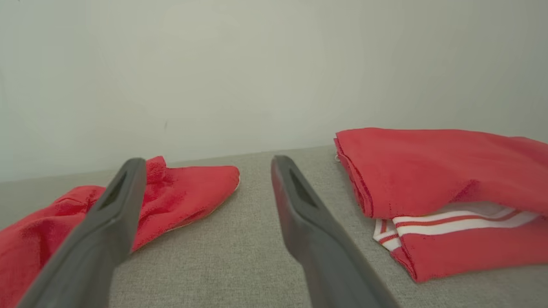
What depth does the camera see the surface at column 489, row 48 at? Measure in centimetres. Round it. Tell me briefly.
Answer: Close to 58cm.
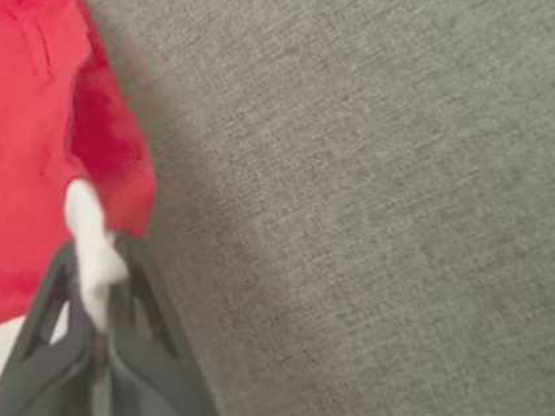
What depth does the camera see the surface at column 331, row 415 at? Measure in centimetres. Round it. Tell me briefly.
Answer: Close to 13cm.
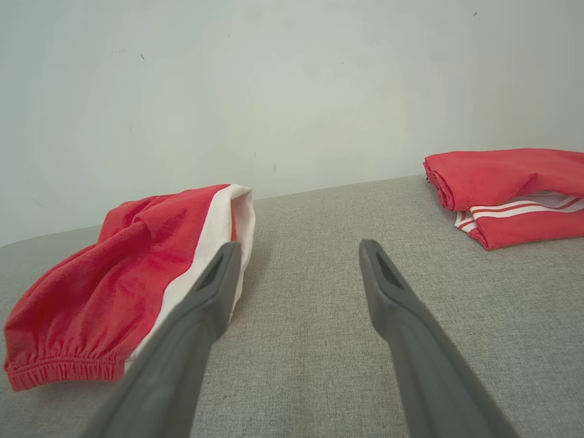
What depth does the camera see the surface at column 416, row 216 at? Measure in centimetres. Round it. Tell me briefly.
Answer: Close to 32cm.
